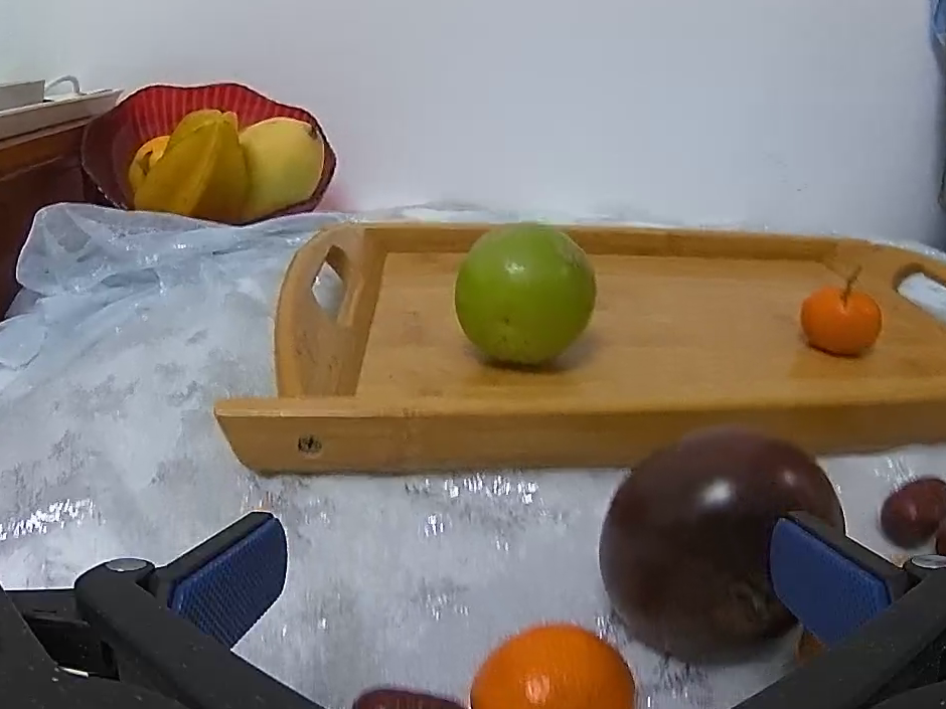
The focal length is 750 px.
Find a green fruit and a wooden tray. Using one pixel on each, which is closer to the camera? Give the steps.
Green fruit: at (523, 289), depth ≈ 29.4 cm
Wooden tray: at (690, 339), depth ≈ 36.0 cm
Compare the depths: 29.4 < 36.0
Closer: green fruit
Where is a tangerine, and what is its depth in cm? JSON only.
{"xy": [557, 670], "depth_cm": 14.2}
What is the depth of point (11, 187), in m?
0.43
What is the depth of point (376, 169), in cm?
75.1
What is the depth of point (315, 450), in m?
0.24
